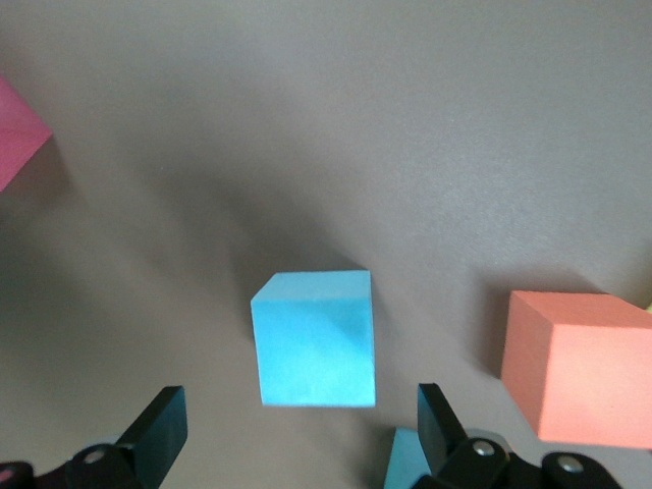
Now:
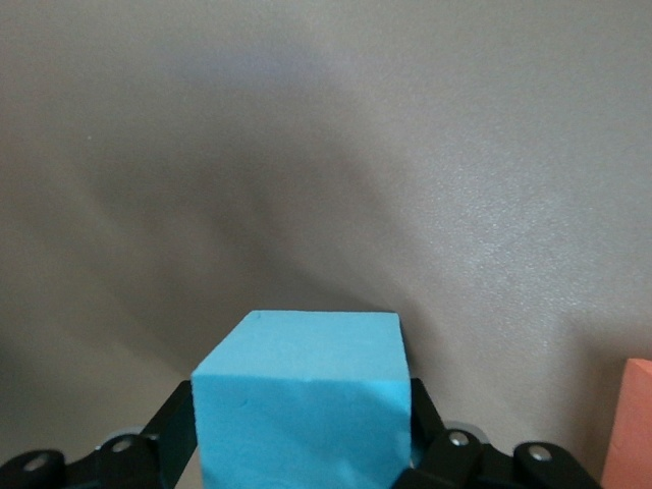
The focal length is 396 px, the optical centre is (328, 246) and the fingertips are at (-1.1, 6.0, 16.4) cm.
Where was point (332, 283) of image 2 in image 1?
[324, 253]
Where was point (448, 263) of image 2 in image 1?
[396, 237]
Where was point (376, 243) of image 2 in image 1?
[350, 227]
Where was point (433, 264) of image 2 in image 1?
[387, 238]
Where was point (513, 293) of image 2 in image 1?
[439, 254]
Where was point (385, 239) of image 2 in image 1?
[356, 224]
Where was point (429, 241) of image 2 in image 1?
[383, 224]
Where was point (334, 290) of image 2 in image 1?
[325, 258]
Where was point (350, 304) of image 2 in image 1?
[336, 265]
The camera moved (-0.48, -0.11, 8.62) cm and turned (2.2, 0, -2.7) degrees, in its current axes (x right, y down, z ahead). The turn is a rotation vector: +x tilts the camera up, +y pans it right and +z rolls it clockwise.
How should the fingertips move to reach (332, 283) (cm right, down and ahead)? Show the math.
Match in image 1: (324, 253)
Lens distortion: small
Corrected for the turn = (324, 253) rotated by (-2.2, 0, 2.7) degrees = (323, 268)
Disparity in y = 268 - 283 = -15 px
Pixels from centre = 268 - 246 = 22 px
Depth = (focal length · move down - pixels from centre · move ahead) / disparity = (396 · (-0.11) - 22 · 8.62) / (-15) = (-43.56 - 189.64) / (-15) = -233.2 / (-15) = 15.5 cm
Right of the camera = (x - centre x) · depth / focal length = (332 - 328) · 15.5 / 396 = 0.2 cm
Down from the camera = (y - centre y) · depth / focal length = (283 - 246) · 15.5 / 396 = 1.4 cm
From the fingertips = (right, down, depth) - fingertips = (0.2, 1.4, 15.5) - (-1.1, 6.0, 16.4) = (1.3, -4.6, -0.9) cm
Would the fingertips close on that exact spot? no
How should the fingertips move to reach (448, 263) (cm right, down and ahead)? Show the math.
Match in image 1: (396, 237)
Lens distortion: small
Corrected for the turn = (396, 237) rotated by (-2.2, 0, 2.7) degrees = (396, 255)
Disparity in x = 396 - 448 = -52 px
Pixels from centre = 396 - 328 = 68 px
Depth = (focal length · move right - pixels from centre · move ahead) / disparity = (396 · (-0.48) - 68 · 8.62) / (-52) = (-190.08 - 586.16) / (-52) = -776.24 / (-52) = 14.9 cm
Right of the camera = (x - centre x) · depth / focal length = (448 - 328) · 14.9 / 396 = 4.5 cm
Down from the camera = (y - centre y) · depth / focal length = (263 - 246) · 14.9 / 396 = 0.6 cm
From the fingertips = (right, down, depth) - fingertips = (4.5, 0.6, 14.9) - (-1.1, 6.0, 16.4) = (5.6, -5.4, -1.5) cm
Would the fingertips close on that exact spot? no
